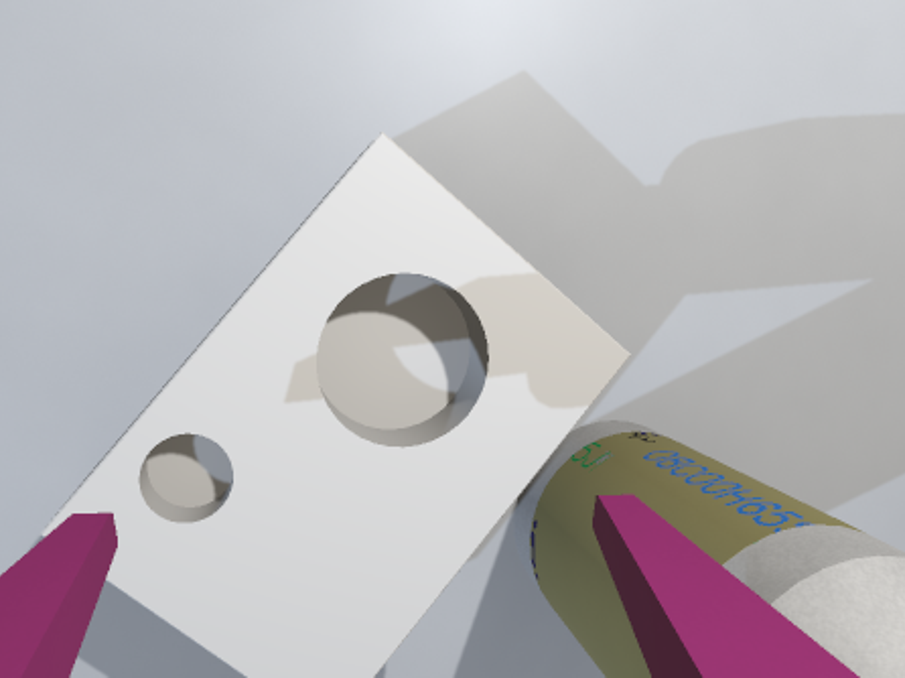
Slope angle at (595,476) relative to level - 90 deg
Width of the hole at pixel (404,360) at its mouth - 4.4 centimeters
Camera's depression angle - 74 deg
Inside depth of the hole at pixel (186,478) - 1.1 centimeters
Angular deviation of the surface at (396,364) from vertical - 90 deg
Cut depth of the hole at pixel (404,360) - 1.8 centimeters
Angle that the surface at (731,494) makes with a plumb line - 0 deg
